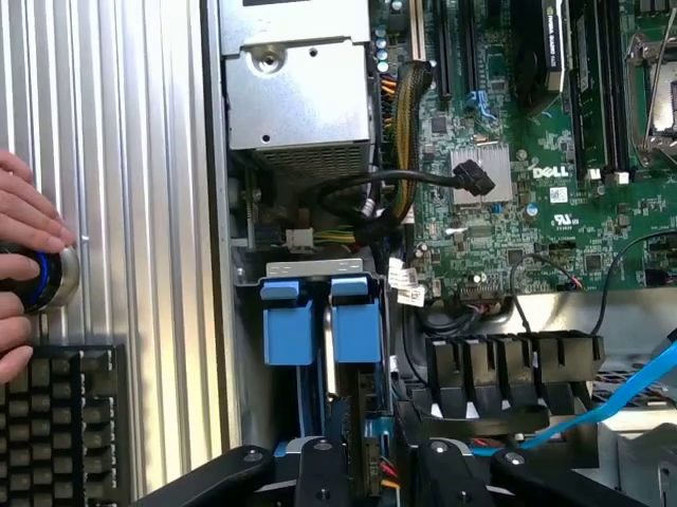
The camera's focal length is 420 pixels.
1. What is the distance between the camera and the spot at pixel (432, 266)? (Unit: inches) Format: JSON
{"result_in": 12.8}
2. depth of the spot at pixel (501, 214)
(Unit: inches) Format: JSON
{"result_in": 12.7}
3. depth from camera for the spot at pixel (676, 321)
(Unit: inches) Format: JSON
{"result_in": 12.8}
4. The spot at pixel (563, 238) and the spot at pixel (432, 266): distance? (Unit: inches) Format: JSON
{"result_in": 4.1}
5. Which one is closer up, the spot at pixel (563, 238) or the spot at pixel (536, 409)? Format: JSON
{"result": "spot at pixel (536, 409)"}
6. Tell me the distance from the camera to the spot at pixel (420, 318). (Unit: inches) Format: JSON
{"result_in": 12.7}
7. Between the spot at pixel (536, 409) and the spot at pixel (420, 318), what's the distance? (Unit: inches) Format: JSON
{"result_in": 5.3}
